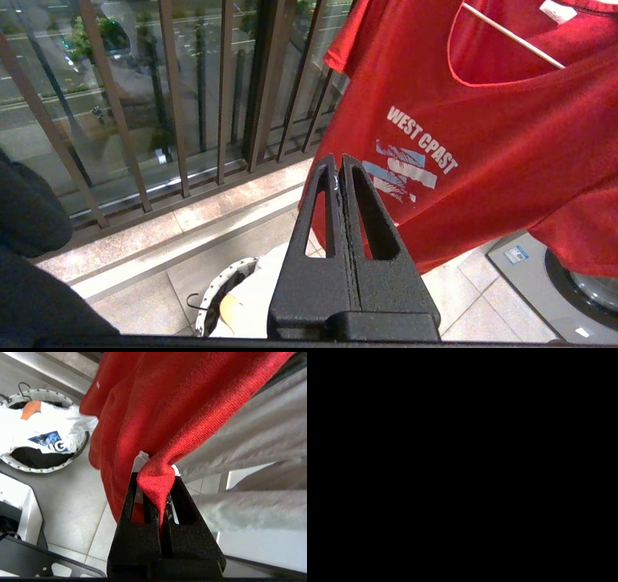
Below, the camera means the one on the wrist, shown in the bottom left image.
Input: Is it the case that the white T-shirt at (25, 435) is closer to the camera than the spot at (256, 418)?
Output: No.
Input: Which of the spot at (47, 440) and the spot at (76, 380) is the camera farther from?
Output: The spot at (76, 380).
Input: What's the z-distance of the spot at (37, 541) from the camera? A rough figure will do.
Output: 83 centimeters.
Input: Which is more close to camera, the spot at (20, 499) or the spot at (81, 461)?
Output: The spot at (20, 499).
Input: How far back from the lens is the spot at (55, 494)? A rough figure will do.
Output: 112 centimeters.
